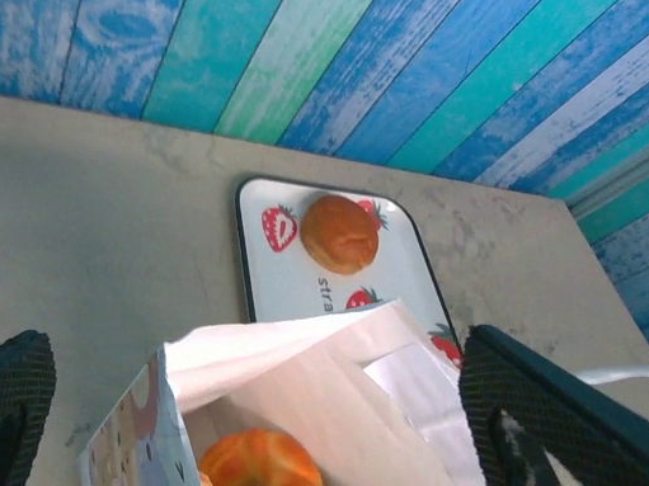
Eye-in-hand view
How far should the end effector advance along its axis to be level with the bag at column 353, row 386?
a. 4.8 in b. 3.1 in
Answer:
a. 4.8 in
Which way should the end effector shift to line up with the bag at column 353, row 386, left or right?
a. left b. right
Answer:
b. right
